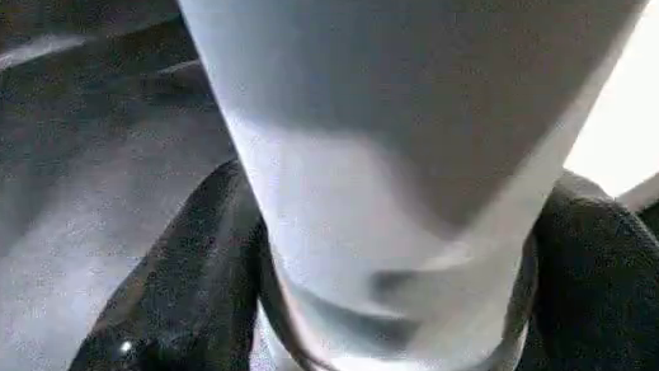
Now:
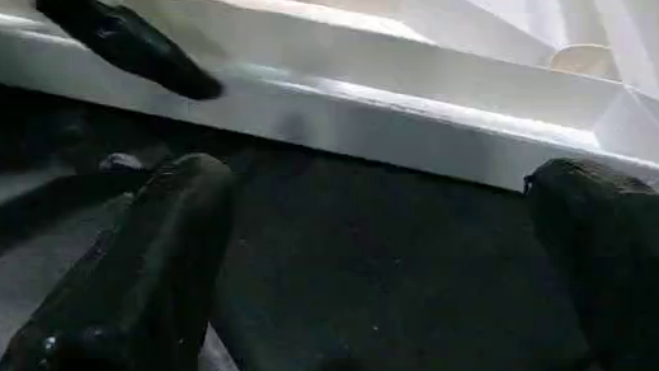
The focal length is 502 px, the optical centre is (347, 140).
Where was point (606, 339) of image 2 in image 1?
on the gripper
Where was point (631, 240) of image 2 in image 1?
on the gripper
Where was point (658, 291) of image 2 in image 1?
on the gripper
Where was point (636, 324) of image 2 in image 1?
on the gripper
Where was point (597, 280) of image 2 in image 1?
on the gripper
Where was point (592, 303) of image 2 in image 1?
on the gripper
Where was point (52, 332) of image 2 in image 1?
on the gripper
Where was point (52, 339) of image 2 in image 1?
on the gripper
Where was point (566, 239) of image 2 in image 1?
on the gripper
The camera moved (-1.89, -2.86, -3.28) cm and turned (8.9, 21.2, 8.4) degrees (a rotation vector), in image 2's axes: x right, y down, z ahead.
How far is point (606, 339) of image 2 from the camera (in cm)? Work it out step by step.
Same point in image 1: it moves with the camera, so can't triangulate
Depth: about 7.3 cm
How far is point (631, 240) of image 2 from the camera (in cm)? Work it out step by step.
Same point in image 1: it moves with the camera, so can't triangulate
Depth: about 6.9 cm
